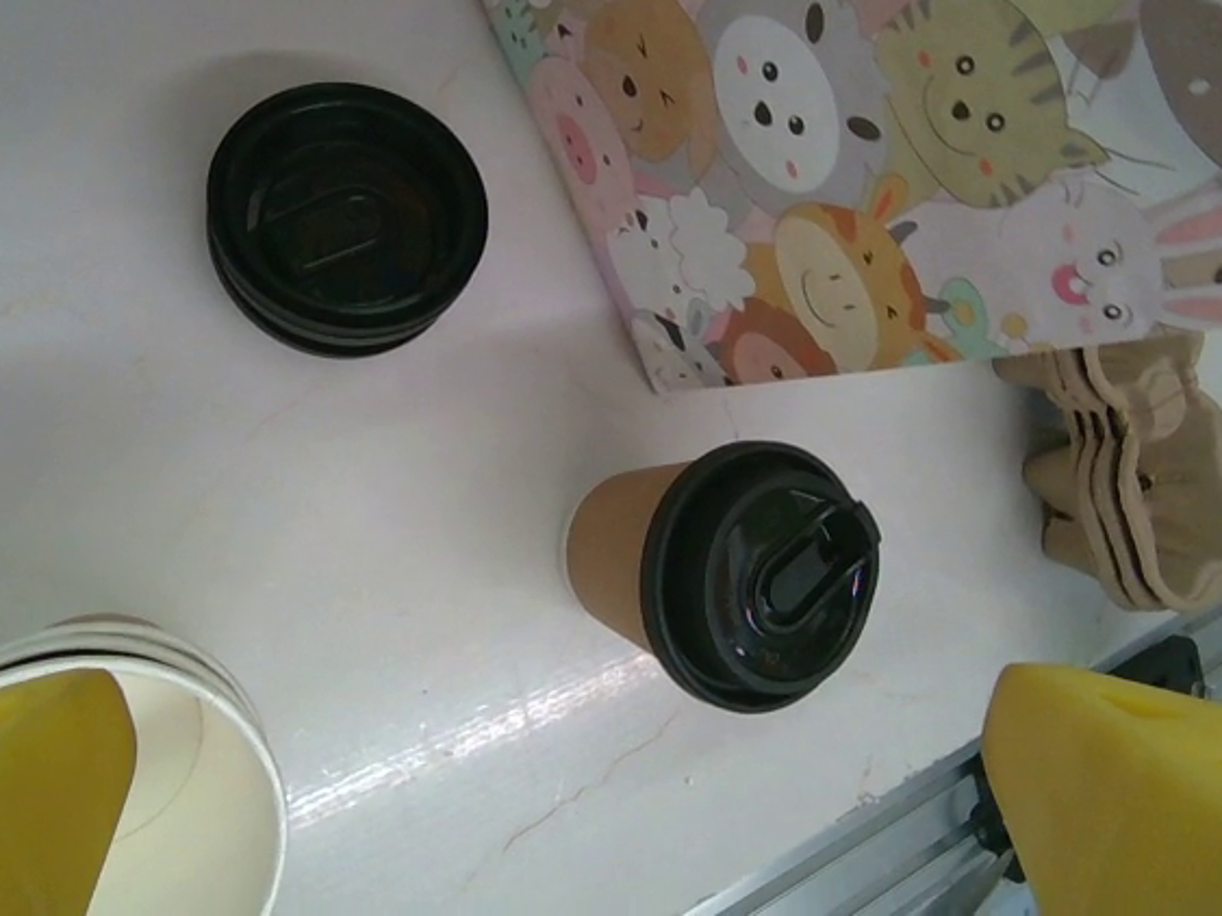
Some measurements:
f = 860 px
Euclidean the black lid @ [346, 198]–the cup @ [200, 838]	19.5cm
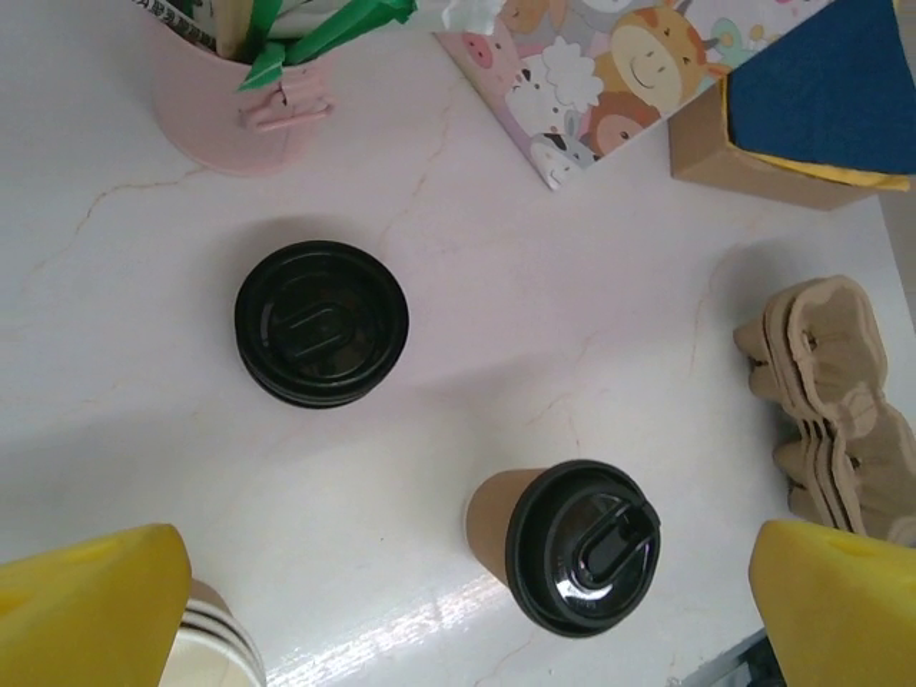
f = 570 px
Euclidean the pink cup @ [249, 132]–the black lid @ [319, 308]	9.5cm
